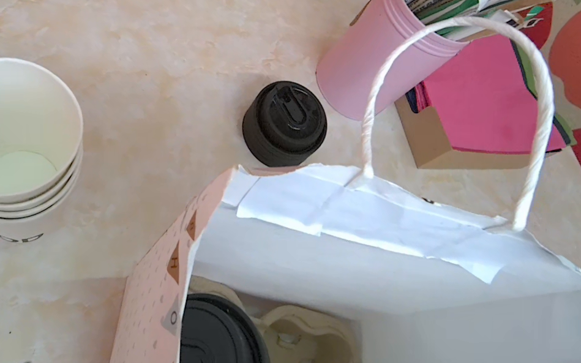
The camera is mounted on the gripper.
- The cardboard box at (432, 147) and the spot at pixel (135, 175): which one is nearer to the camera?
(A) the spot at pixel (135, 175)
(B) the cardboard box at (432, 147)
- (A) the spot at pixel (135, 175)
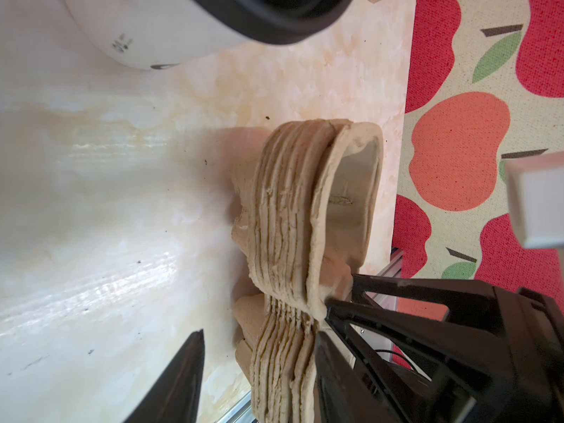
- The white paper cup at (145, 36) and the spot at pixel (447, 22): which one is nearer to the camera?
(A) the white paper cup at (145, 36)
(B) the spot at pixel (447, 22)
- (A) the white paper cup at (145, 36)
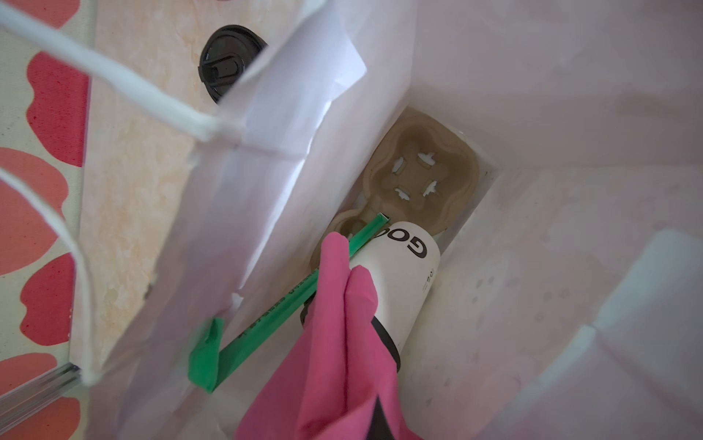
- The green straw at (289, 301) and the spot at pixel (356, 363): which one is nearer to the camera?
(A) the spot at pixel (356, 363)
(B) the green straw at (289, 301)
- (A) the spot at pixel (356, 363)
